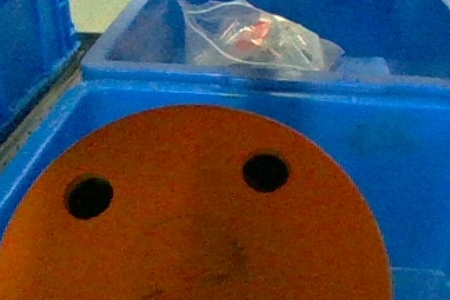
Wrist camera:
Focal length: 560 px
Input: lateral offset of the cap near (192,285) from the gripper fingers?
Output: left 1.6cm
Input: How far does the camera sit from the cap near (192,285)?
Output: approximately 6.6cm
